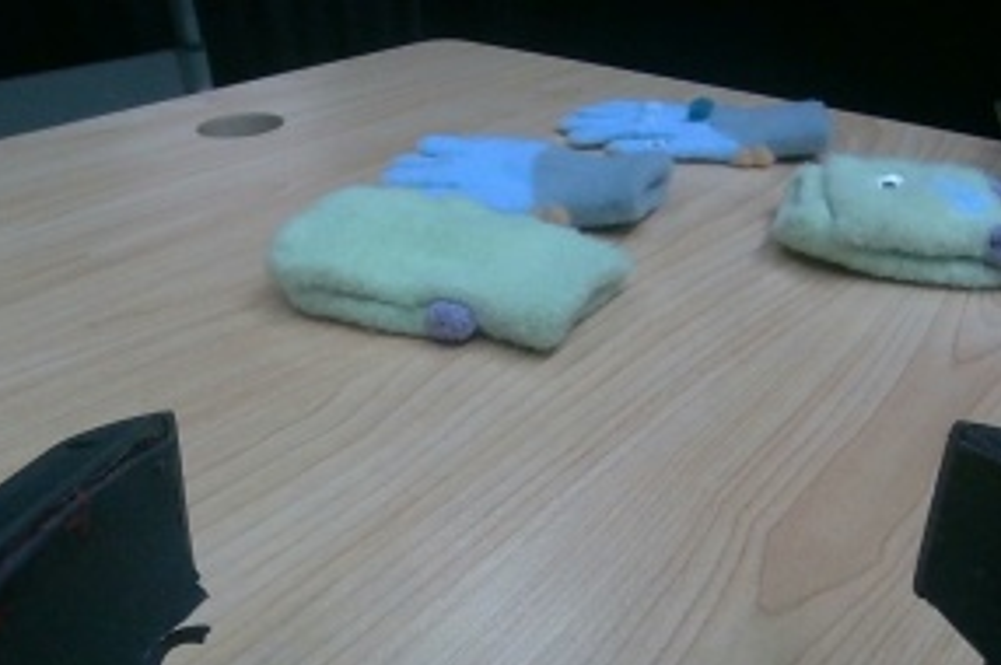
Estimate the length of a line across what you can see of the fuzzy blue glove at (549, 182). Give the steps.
True size ≈ 12.7 cm
Endpoints: (390, 168), (662, 193)
Size in pixels = sqrt((662 - 390)^2 + (193 - 168)^2) = 273 px
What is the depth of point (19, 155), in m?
0.41
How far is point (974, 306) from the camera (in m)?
0.26
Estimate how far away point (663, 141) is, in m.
0.38
